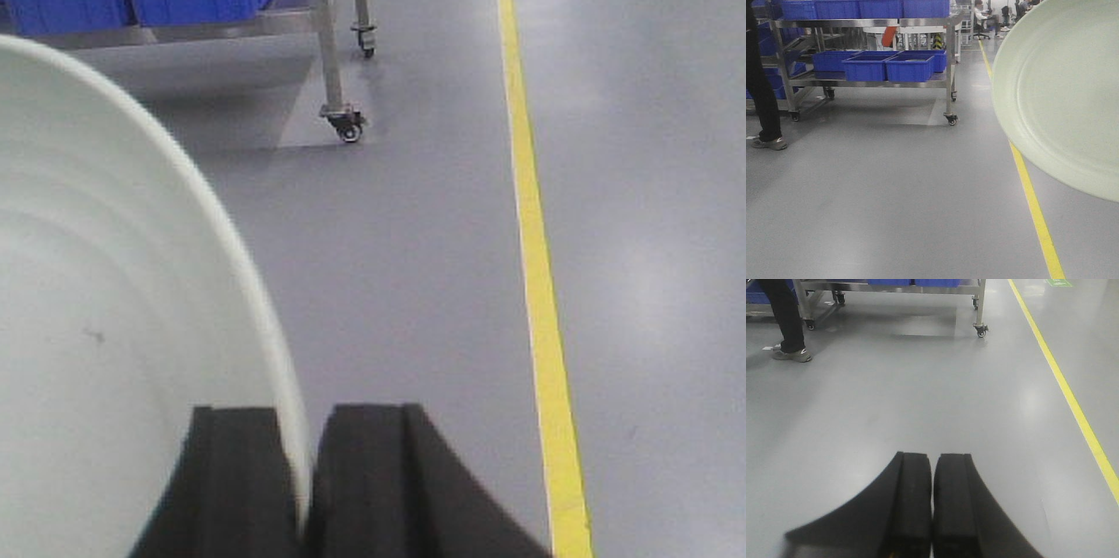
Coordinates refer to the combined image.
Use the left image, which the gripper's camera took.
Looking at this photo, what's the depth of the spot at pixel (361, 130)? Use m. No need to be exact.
2.41 m

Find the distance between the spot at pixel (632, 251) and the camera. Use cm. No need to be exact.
186 cm

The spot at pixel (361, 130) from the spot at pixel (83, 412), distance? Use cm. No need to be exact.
230 cm

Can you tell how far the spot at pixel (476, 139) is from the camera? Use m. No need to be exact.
2.36 m

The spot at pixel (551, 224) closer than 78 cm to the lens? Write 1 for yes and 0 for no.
0

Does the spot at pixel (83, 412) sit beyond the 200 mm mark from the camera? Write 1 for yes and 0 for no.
0

